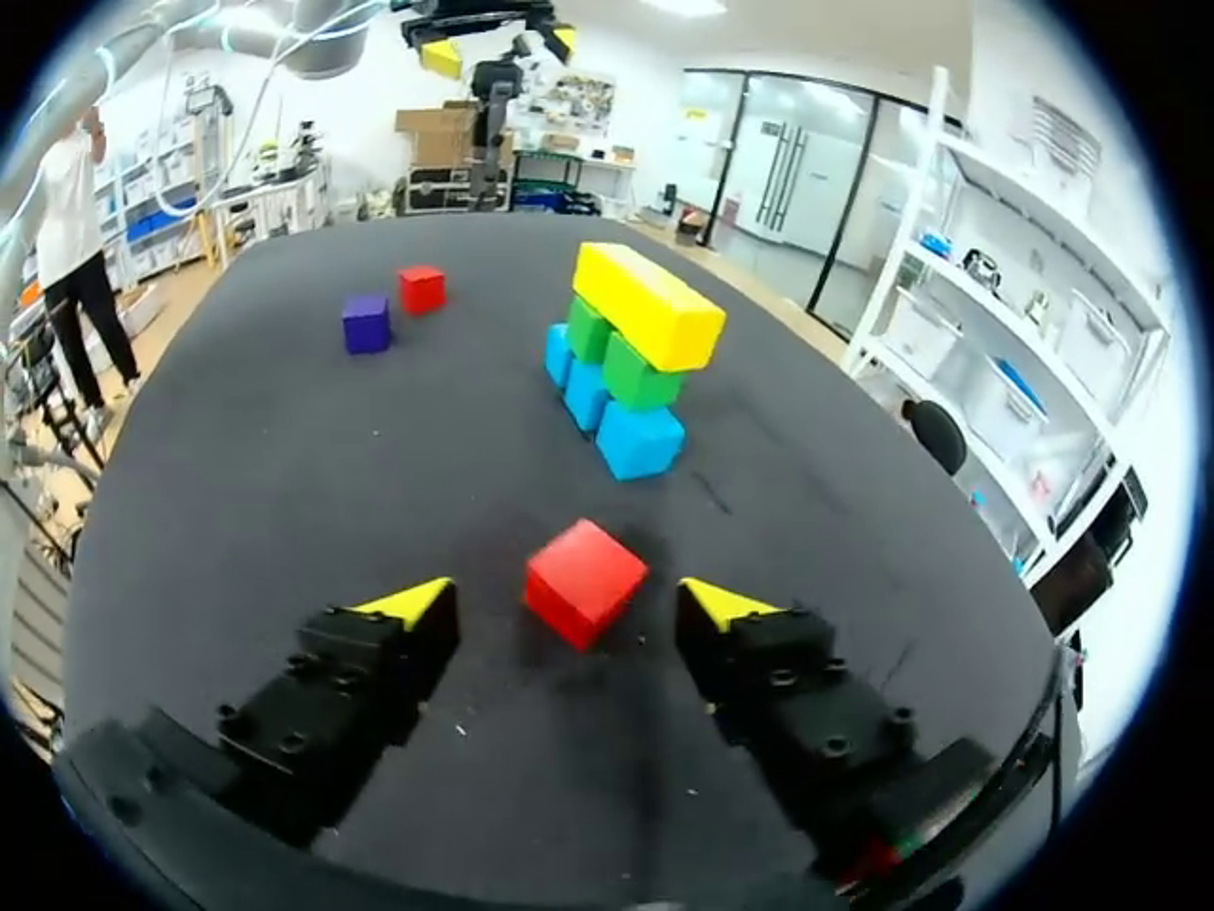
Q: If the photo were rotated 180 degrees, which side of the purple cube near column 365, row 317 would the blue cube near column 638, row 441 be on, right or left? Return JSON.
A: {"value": "left"}
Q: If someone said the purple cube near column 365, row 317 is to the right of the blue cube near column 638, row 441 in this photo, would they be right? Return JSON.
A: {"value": "no"}
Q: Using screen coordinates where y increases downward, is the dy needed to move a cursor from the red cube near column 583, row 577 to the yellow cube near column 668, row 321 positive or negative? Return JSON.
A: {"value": "negative"}
